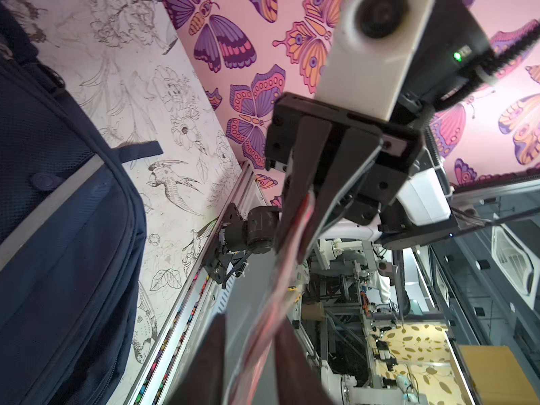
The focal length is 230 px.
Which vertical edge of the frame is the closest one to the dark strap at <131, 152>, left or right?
left

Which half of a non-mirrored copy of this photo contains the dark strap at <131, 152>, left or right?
left

